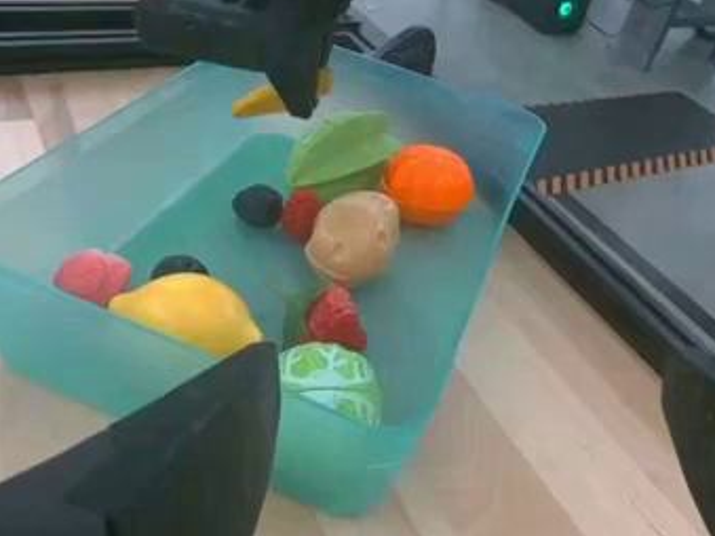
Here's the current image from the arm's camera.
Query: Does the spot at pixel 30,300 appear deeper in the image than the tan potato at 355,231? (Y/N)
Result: N
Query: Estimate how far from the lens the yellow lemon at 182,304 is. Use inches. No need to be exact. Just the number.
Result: 11
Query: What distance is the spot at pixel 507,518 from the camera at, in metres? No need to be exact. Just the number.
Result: 0.27
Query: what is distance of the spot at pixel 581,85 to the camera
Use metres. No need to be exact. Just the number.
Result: 2.63
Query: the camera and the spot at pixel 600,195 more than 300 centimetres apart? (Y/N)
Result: N
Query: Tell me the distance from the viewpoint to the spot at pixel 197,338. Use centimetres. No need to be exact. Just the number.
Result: 28
